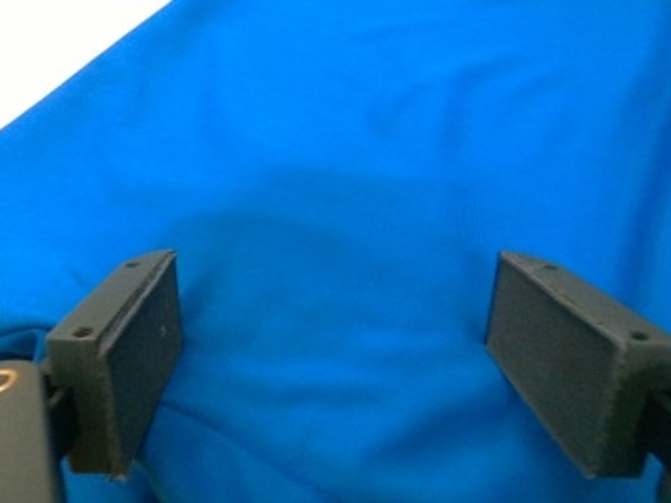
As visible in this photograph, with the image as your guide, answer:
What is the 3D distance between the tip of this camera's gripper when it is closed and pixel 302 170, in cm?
3.0

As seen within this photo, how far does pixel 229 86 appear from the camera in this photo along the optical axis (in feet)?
0.472

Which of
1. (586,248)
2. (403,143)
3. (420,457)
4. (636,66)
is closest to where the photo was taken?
(420,457)

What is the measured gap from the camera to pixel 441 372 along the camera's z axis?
0.303ft

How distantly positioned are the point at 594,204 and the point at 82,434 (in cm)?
12.0

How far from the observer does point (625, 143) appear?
0.132m

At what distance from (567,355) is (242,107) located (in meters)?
0.108

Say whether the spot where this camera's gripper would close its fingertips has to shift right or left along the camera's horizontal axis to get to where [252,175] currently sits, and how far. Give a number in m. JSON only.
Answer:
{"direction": "left", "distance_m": 0.021}

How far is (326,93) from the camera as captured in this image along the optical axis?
145mm

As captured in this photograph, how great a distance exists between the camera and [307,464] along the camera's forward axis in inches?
3.22

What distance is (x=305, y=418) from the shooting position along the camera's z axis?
86 millimetres

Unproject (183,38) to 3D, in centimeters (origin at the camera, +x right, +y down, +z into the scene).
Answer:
(-5.4, -7.5, 15.5)

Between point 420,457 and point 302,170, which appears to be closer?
point 420,457

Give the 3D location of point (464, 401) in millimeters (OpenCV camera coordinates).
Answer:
(24, 29, 89)

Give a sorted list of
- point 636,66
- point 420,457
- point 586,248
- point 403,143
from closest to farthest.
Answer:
point 420,457 < point 586,248 < point 403,143 < point 636,66

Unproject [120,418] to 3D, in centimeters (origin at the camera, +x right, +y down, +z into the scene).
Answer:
(-3.2, 2.5, 6.5)

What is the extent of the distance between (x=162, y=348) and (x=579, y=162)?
0.379 feet

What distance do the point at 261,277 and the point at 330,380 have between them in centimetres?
2.7

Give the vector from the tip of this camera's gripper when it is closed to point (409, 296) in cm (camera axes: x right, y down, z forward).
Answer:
(1.6, 0.2, -1.4)

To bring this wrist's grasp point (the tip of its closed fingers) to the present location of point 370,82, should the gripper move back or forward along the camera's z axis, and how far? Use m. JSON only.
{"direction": "forward", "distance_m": 0.037}

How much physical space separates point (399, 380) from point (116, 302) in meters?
0.055

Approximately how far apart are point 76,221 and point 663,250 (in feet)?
0.454

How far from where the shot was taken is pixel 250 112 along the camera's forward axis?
13.5cm

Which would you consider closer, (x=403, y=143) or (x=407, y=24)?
(x=403, y=143)

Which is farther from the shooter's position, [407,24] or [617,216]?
[407,24]

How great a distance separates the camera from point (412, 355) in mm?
94

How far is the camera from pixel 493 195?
118 mm
